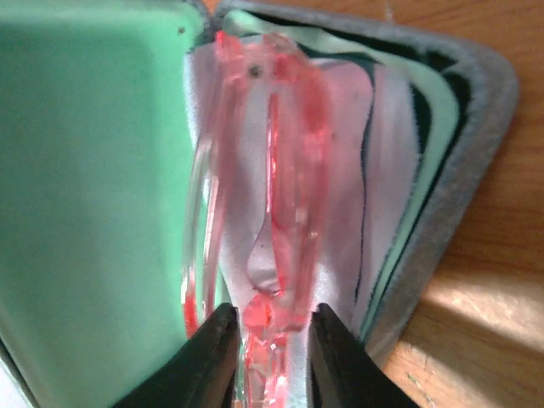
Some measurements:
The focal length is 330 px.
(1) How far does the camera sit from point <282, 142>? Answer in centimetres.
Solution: 8 centimetres from the camera.
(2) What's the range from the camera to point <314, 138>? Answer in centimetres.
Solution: The camera is 8 centimetres from point <314, 138>.
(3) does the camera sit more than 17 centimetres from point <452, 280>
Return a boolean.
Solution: false
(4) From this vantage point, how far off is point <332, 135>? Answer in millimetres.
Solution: The camera is 75 millimetres from point <332, 135>.
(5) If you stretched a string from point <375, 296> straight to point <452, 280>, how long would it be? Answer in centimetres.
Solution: ~2 centimetres
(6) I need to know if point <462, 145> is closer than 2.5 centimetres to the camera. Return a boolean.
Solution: false
